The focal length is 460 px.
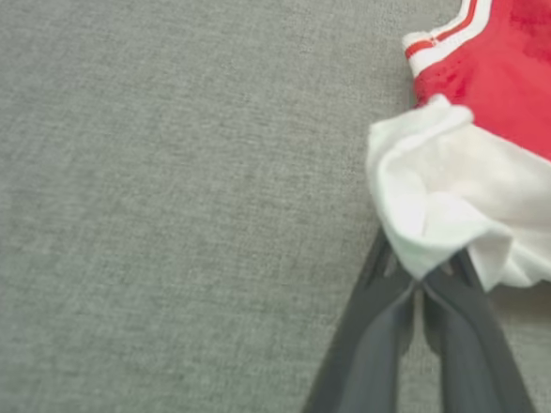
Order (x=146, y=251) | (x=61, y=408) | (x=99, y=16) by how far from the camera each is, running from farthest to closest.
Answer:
(x=99, y=16)
(x=146, y=251)
(x=61, y=408)

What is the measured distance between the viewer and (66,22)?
195 mm

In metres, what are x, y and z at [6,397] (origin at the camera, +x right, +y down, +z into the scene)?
(-0.059, 0.043, 0.121)

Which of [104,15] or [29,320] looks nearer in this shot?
[29,320]

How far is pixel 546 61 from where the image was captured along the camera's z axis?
0.612 feet

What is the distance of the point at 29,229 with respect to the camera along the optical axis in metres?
0.144

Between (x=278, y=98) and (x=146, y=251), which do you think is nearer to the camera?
(x=146, y=251)

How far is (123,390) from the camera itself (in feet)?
0.396

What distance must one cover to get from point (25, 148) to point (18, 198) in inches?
0.73

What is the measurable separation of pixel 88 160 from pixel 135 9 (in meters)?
0.078

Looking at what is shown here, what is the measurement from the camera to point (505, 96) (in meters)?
0.172

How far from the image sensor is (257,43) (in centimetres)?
18.9

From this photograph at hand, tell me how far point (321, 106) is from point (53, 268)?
0.314 feet

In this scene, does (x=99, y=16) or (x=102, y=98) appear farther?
(x=99, y=16)

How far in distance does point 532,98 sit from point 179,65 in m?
0.140

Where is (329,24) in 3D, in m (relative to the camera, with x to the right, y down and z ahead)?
(0.023, -0.080, 0.199)

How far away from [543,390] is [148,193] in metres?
0.128

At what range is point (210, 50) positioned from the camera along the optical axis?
18.7 cm

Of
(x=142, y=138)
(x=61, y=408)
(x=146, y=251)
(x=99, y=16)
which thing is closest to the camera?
(x=61, y=408)

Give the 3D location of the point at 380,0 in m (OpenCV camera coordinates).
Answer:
(0.049, -0.100, 0.212)

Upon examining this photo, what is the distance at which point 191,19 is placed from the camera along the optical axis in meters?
0.197

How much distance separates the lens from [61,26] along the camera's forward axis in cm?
19.4

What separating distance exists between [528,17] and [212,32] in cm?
15.4
